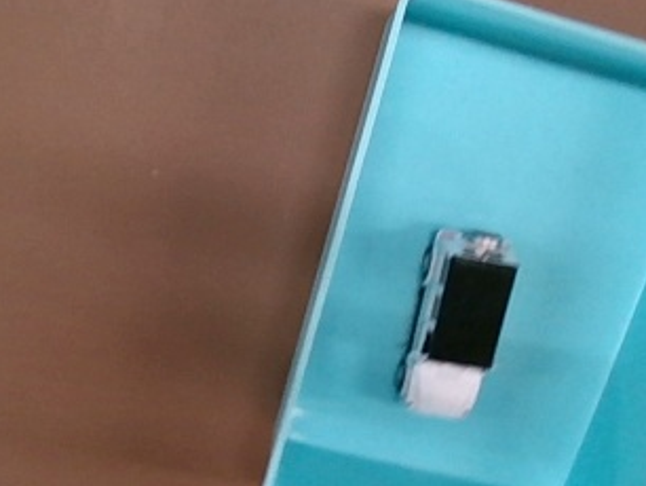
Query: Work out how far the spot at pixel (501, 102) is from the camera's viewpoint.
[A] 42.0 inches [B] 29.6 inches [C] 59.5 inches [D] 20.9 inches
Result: [D]
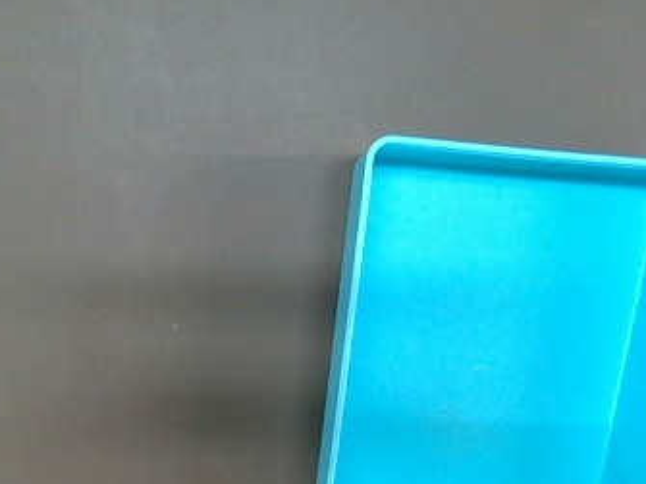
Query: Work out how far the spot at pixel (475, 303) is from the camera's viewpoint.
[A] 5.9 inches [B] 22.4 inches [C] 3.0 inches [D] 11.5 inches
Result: [B]
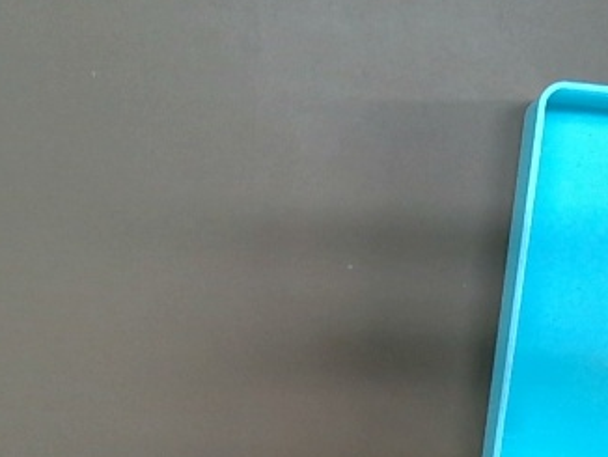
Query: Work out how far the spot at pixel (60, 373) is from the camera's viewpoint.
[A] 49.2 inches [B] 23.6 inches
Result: [B]
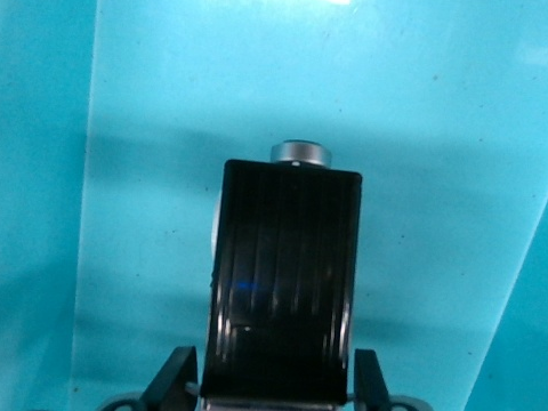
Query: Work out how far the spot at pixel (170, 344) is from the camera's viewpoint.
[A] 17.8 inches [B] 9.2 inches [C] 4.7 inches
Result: [B]
